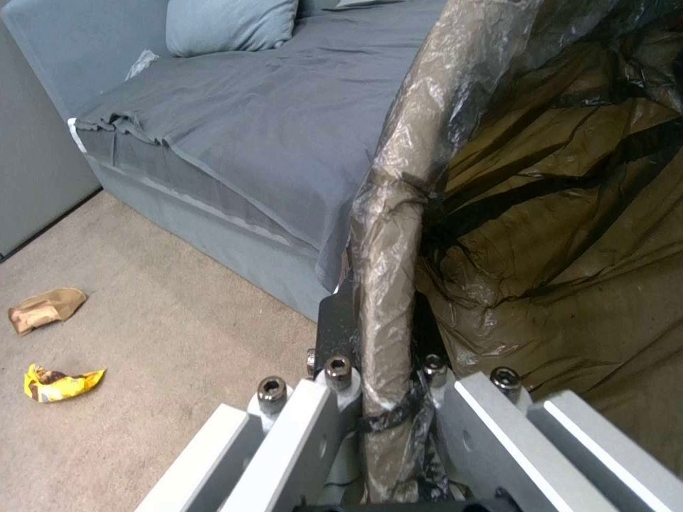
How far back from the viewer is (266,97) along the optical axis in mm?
667

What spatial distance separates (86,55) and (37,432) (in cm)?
93.0

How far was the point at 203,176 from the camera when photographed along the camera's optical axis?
60.8cm

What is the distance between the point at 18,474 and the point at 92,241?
634mm

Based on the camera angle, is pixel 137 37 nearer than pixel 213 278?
No

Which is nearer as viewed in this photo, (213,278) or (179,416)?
(179,416)

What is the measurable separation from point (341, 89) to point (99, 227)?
1001 millimetres

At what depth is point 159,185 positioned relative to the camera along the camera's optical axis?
0.78m

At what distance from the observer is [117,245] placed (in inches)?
41.86

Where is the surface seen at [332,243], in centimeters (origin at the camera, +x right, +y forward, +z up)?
(-0.6, 45.2, 1.8)

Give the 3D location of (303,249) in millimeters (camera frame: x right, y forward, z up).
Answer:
(-49, 506, 13)

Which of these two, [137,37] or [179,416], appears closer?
[179,416]

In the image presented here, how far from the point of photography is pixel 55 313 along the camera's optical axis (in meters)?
0.89

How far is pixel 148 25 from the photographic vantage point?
4.058 feet

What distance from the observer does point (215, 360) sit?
26.94 inches

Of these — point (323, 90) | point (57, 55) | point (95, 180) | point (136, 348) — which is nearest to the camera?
point (323, 90)

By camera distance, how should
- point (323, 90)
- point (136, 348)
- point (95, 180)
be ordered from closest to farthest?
point (323, 90) → point (136, 348) → point (95, 180)

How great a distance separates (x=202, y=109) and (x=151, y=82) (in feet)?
1.35

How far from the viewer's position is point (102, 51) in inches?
46.12

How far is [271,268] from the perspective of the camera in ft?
2.20

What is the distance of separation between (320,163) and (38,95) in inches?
50.97

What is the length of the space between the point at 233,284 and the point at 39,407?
0.44 metres

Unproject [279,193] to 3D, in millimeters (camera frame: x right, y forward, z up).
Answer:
(-81, 491, 73)
